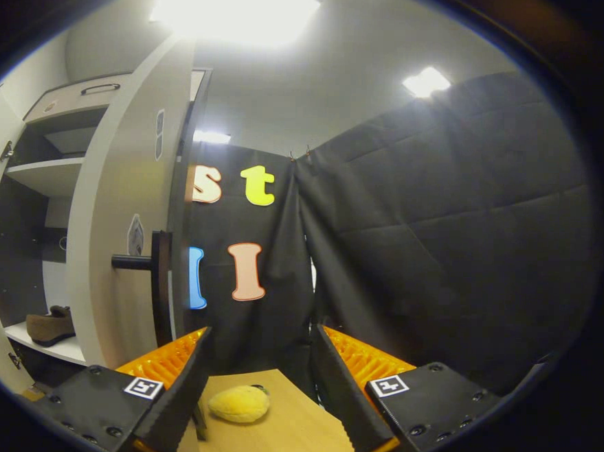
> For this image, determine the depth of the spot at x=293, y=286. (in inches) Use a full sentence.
From the viewpoint of this photo, the spot at x=293, y=286 is 42.0 inches away.
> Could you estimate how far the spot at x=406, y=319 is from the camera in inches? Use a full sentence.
The z-distance from the camera to the spot at x=406, y=319 is 26.2 inches.
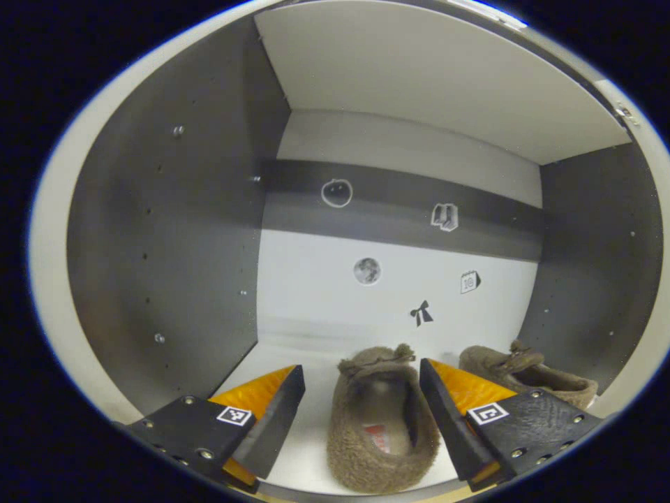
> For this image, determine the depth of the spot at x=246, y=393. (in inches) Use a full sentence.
From the viewpoint of this photo, the spot at x=246, y=393 is 3.8 inches away.
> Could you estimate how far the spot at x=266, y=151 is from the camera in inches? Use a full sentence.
The z-distance from the camera to the spot at x=266, y=151 is 10.2 inches.
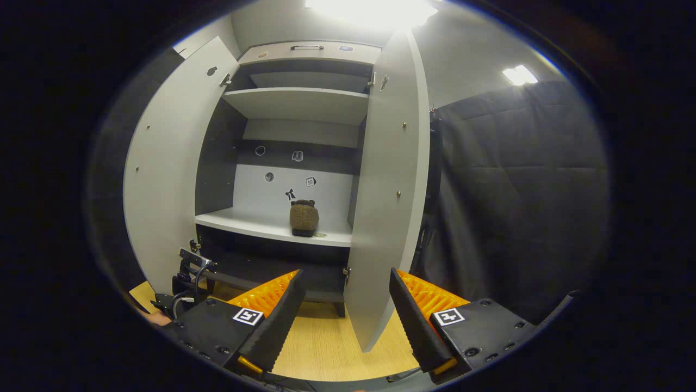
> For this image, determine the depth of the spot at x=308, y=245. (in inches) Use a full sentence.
From the viewpoint of this photo, the spot at x=308, y=245 is 25.4 inches away.
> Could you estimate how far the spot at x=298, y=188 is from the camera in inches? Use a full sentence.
The z-distance from the camera to the spot at x=298, y=188 is 26.0 inches.
